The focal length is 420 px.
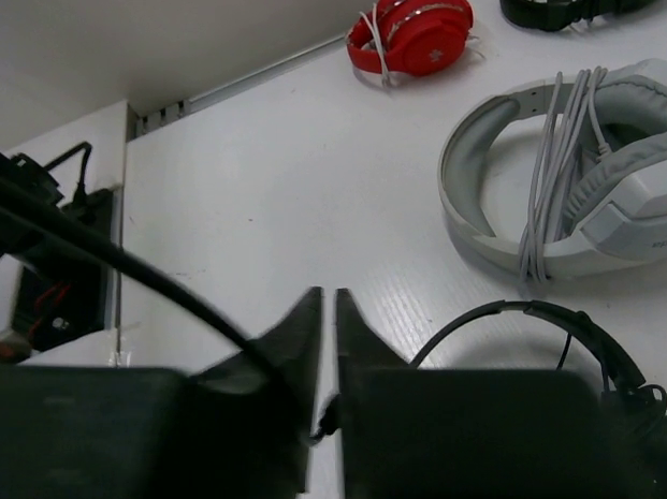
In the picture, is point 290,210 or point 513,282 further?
point 290,210

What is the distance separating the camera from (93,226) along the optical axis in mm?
486

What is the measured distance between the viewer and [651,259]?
0.259 metres

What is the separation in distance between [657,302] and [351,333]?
0.284 m

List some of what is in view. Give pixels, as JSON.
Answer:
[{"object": "cable", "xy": [110, 252]}]

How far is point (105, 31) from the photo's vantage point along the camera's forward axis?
0.563 meters

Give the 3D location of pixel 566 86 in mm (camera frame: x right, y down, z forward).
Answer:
(187, -131, 329)

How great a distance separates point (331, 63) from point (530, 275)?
38.5cm

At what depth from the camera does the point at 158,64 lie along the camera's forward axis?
2.000 ft

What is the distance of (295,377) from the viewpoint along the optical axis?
7.5 cm

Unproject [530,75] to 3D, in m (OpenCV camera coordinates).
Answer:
(0.209, -0.185, 0.437)

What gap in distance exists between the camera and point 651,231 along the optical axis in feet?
0.774

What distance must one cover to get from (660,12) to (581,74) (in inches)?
8.83

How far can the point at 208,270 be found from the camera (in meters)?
0.409

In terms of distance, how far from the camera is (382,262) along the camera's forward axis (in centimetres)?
36.0

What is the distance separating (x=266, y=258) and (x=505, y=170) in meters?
0.234

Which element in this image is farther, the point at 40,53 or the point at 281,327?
the point at 40,53

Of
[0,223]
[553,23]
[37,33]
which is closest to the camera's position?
[0,223]
